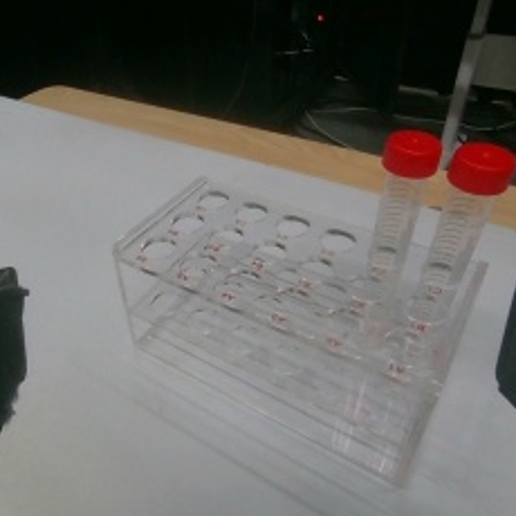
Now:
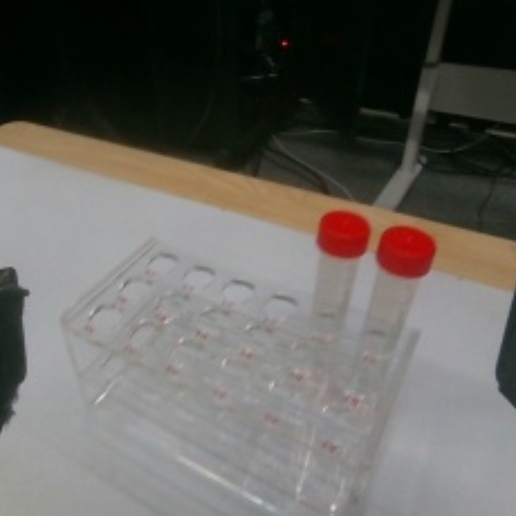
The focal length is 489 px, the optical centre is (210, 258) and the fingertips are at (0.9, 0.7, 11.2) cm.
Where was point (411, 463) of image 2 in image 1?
[470, 408]
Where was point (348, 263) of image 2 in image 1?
[416, 186]
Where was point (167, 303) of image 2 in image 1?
[219, 237]
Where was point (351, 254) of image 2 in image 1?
[419, 175]
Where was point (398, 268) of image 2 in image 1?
[473, 185]
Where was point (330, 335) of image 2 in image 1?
[392, 266]
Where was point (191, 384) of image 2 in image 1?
[248, 310]
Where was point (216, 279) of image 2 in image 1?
[269, 215]
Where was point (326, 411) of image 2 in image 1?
[388, 340]
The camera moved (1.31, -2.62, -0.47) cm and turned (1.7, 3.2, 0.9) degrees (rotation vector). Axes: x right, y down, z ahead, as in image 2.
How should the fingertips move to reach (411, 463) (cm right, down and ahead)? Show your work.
Same point in image 1: (470, 408)
Lens distortion: small
Without the rotation = (470, 408) rotated by (-1.7, -3.2, -0.9) degrees = (441, 416)
Disparity in y = 416 - 463 = -47 px
Pixels from centre = 416 - 258 = 158 px
Depth = (focal length * move down - pixels from centre * move ahead) / disparity = (489 * (-2.62) - 158 * (-0.47)) / (-47) = (-1281.18 - (-74.26)) / (-47) = -1206.92 / (-47) = 25.7 cm
Right of the camera = (x - centre x) * depth / focal length = (411 - 210) * 25.7 / 489 = 10.6 cm
Down from the camera = (y - centre y) * depth / focal length = (463 - 258) * 25.7 / 489 = 10.8 cm
Offset = (right, down, depth) - fingertips = (10.6, 10.8, 25.7) - (0.9, 0.7, 11.2) = (9.7, 10.1, 14.5) cm
Would closing now pinch that exact spot? no
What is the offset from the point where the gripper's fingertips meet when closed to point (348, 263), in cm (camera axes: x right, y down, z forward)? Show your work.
Same point in image 1: (416, 186)
Lens distortion: small
Without the rotation = (416, 186) rotated by (-1.7, -3.2, -0.9) degrees = (383, 199)
Disparity in y = 199 - 263 = -64 px
Pixels from centre = 199 - 258 = -59 px
Depth = (focal length * move down - pixels from centre * move ahead) / disparity = (489 * (-2.62) - (-59) * (-0.47)) / (-64) = (-1281.18 - 27.73) / (-64) = -1308.91 / (-64) = 20.5 cm
Right of the camera = (x - centre x) * depth / focal length = (348 - 210) * 20.5 / 489 = 5.8 cm
Down from the camera = (y - centre y) * depth / focal length = (263 - 258) * 20.5 / 489 = 0.2 cm
Offset = (right, down, depth) - fingertips = (5.8, 0.2, 20.5) - (0.9, 0.7, 11.2) = (4.9, -0.5, 9.3) cm
Would closing now pinch that exact spot? no
